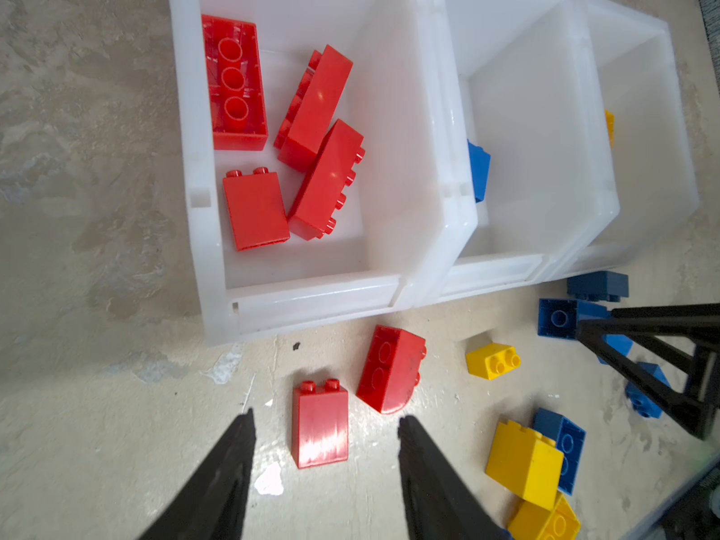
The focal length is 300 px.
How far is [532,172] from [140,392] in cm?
28.0

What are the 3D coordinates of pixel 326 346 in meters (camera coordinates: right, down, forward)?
(-0.023, 0.047, 0.200)

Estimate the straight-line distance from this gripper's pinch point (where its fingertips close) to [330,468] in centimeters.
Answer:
12.2

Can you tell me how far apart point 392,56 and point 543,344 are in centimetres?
25.5

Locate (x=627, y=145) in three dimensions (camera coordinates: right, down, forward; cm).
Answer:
(23.3, -10.3, 29.0)

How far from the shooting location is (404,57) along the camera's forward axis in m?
0.158

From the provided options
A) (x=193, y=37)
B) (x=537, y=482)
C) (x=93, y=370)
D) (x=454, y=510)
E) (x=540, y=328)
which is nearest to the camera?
(x=454, y=510)

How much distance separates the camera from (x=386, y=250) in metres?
0.192

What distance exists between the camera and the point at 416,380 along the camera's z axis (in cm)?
19.5

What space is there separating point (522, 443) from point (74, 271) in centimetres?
30.5

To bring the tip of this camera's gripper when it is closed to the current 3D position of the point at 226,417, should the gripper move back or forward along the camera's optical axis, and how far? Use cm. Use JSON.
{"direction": "forward", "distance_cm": 7.5}

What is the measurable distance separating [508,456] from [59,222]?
0.321 m

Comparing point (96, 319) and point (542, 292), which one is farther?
point (542, 292)

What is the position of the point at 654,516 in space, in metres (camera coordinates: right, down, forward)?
(0.288, 0.227, 0.339)

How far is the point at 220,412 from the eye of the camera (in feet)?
0.552

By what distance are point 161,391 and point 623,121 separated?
0.410m

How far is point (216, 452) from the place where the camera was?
7.7cm

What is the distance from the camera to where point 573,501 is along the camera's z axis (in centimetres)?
29.0

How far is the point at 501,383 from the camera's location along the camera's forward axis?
0.264 meters

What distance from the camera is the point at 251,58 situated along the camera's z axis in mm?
166

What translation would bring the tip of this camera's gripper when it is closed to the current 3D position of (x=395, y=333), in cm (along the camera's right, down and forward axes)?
(3.2, -1.1, 10.1)

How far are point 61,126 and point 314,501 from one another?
24.6 centimetres

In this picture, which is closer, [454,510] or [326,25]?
[454,510]

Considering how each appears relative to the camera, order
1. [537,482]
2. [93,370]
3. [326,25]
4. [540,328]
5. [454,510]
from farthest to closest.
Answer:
[540,328], [537,482], [326,25], [93,370], [454,510]

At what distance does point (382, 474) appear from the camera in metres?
0.211

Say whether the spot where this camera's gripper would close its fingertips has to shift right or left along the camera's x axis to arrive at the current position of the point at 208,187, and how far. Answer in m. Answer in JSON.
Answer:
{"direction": "left", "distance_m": 0.044}

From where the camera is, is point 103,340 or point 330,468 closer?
point 103,340
